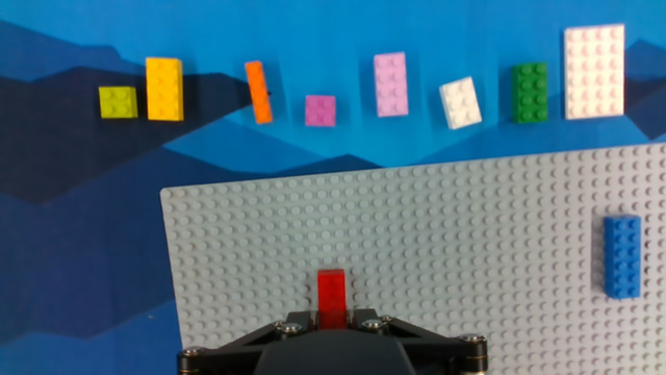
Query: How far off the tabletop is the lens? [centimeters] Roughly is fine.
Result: 27
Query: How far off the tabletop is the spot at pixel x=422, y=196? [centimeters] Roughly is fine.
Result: 0
